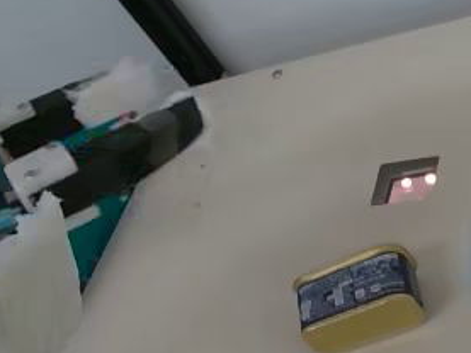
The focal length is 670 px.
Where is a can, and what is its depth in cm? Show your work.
Location: (364, 297)
Edge pixels: (302, 320), (415, 279)
Span in the image = √((415 - 302)² + (320 - 279)²) = 120 px
Real span ≈ 9.4 cm
Depth = focal length · real span / span in the image = 670 · 9.4 / 120 = 52.5 cm
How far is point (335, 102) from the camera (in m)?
0.75
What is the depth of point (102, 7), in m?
0.90
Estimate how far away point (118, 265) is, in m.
0.79
